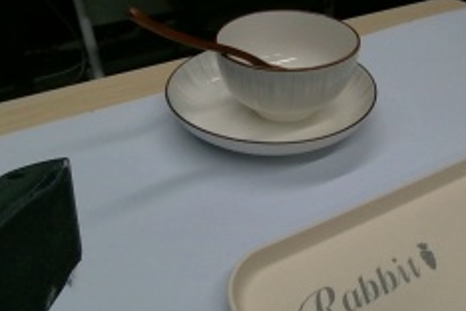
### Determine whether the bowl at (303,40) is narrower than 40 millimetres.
No.

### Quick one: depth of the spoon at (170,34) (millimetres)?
291 millimetres.

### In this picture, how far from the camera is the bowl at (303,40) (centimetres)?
38.6 centimetres.

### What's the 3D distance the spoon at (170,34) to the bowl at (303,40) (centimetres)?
14.0 centimetres.

